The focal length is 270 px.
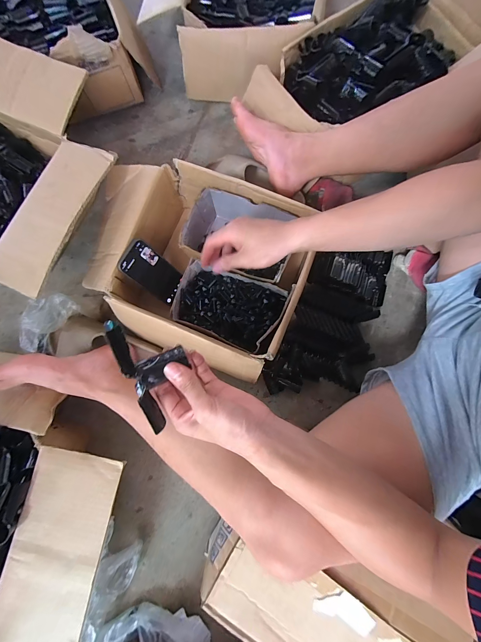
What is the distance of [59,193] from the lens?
19.23 inches

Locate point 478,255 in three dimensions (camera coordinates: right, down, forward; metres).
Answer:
(0.392, -0.108, 0.438)

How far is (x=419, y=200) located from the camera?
31.9 centimetres

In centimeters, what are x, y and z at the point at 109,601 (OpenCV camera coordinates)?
(-22.7, 48.6, 46.3)

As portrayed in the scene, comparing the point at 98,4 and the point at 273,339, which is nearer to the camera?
the point at 273,339

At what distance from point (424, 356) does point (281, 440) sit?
0.32m

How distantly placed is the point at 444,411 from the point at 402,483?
5.19 inches

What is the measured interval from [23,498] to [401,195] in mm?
675

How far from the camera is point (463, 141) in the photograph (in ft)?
1.37

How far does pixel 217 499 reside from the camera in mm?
362

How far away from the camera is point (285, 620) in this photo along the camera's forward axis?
37.8 centimetres

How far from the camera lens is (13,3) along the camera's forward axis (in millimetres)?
640

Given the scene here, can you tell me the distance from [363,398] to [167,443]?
0.33 meters

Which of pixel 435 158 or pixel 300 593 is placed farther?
pixel 435 158

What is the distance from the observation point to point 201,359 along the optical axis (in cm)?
32.8

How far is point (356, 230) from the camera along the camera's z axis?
0.35 meters

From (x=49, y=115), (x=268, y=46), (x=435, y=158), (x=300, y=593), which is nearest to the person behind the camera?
(x=300, y=593)

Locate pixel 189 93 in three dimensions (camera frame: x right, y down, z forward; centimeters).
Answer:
(-13.3, -59.6, 69.7)

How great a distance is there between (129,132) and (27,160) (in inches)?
9.75

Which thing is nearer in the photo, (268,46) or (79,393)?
(79,393)

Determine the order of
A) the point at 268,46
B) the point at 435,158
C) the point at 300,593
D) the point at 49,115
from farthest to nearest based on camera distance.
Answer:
the point at 268,46, the point at 49,115, the point at 435,158, the point at 300,593

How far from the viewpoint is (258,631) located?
37.6cm

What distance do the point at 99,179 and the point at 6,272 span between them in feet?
0.77
